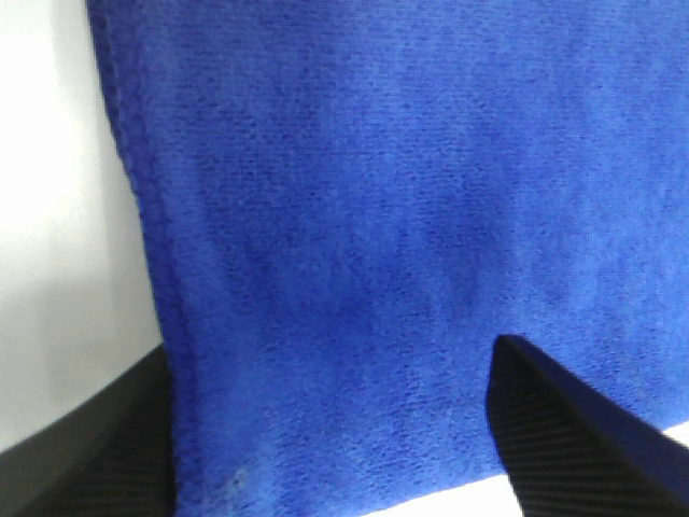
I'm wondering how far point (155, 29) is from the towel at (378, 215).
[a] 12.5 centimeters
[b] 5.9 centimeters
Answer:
b
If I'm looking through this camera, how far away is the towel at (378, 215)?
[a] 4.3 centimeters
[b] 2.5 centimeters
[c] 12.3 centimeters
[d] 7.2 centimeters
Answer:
c
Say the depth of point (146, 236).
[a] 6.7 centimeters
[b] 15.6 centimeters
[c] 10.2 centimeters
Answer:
c
